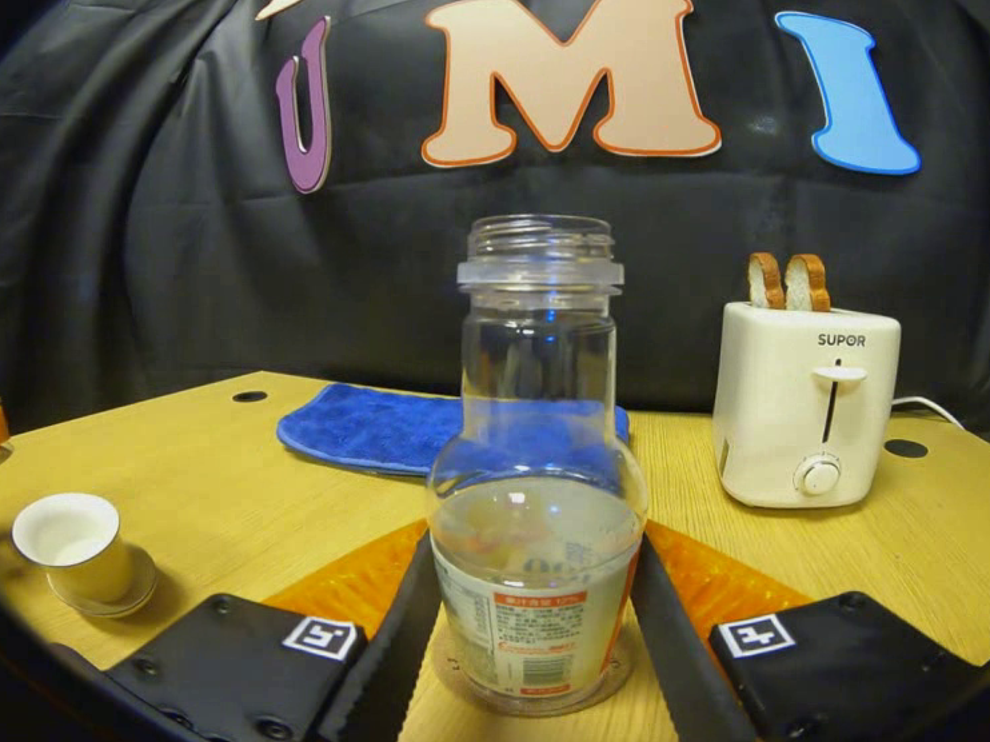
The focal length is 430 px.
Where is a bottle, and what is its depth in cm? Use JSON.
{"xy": [538, 501], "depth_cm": 9.1}
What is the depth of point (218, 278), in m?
0.694
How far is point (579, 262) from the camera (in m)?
0.092
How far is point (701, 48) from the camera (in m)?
0.390
